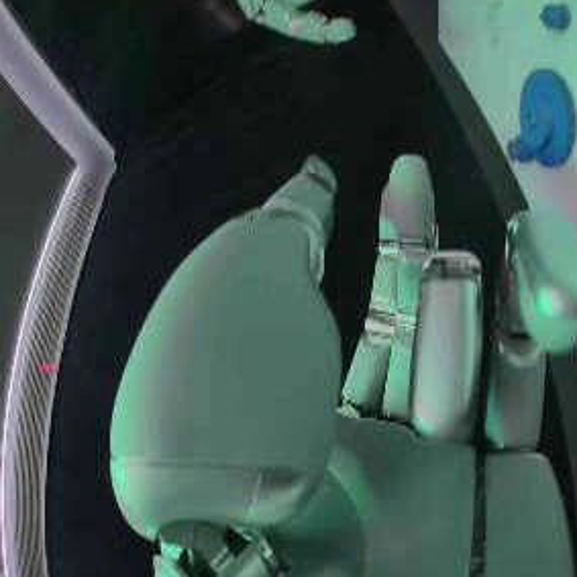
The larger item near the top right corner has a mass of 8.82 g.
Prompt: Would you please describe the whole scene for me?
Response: A jointed robotic hand with a greenish tint fills much of the view against a dark background, and part of another hand shows at the top. Two blue pieces rest on a pale surface at the upper right. A light, ridged strip runs down the left side.

Prompt: What's the camera's distance to the point at pixel <545, 113> (millimetres)? Return JSON.
Response: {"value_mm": 119}

Prompt: Next, the distance between the point at pixel <545, 113> and the spot at <504, 43>. In millimetres, please. Return JSON.
Response: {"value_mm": 80}

Prompt: Say the depth of the spot at <461, 7>. In millimetres, please. Return JSON.
Response: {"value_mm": 194}

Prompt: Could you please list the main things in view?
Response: Robotic hand, other robotic fingertips, blue parts, pale surface, ridged strip

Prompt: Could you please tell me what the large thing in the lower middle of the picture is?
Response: A robotic hand

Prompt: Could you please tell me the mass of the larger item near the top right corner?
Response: Its mass is 8.82 g.

